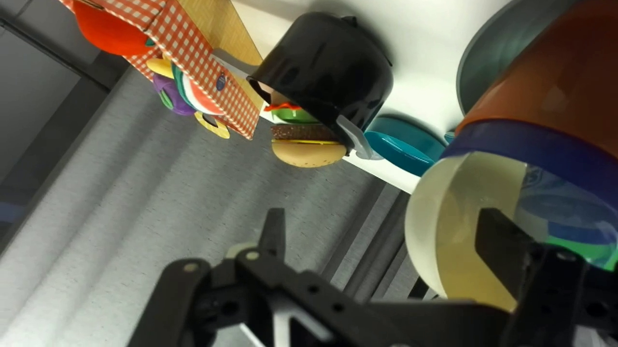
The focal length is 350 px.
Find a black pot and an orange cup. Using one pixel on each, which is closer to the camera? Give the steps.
Black pot: pixel (325, 66), depth ~ 27.7 cm
Orange cup: pixel (554, 92), depth ~ 13.8 cm
Depths: 13.8 < 27.7
Closer: orange cup
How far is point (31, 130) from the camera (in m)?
2.24
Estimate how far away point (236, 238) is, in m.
1.28
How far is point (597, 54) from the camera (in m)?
0.14
